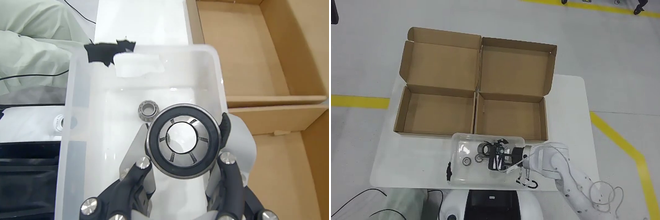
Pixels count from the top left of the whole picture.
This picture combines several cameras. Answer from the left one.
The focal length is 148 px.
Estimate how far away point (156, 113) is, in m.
0.260
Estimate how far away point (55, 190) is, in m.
0.496
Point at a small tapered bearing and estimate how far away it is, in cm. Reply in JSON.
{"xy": [147, 112], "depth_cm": 26.7}
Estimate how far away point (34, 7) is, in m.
0.458
